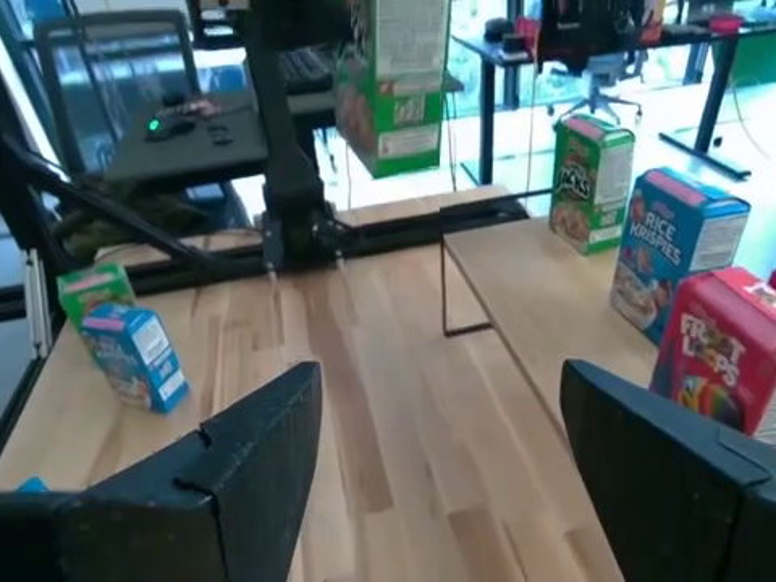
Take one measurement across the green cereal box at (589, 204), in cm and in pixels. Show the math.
True span ≈ 13.0 cm
Endpoints: (586, 253), (596, 119)
Span in pixels = √((596 − 586)² + (253 − 119)²) = 134 px
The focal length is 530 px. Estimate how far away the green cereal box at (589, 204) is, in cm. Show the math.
Depth = focal length × true span ÷ span in pixels = 530 × 13.0 ÷ 134 = 51.4 cm
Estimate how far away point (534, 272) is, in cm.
52.3
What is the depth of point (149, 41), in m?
1.60
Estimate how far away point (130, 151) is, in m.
1.18
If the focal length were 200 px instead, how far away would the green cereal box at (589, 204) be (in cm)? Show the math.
Depth = focal length × true span ÷ span in pixels = 200 × 13.0 ÷ 134 = 19.4 cm
